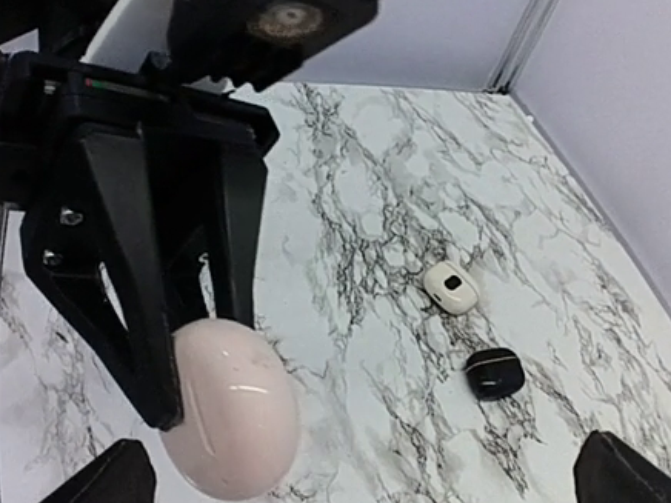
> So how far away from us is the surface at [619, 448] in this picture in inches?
About 3.3 inches.
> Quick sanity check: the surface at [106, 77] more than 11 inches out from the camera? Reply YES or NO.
NO.
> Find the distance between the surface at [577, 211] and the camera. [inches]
About 25.7 inches.
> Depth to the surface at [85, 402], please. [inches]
About 13.7 inches.
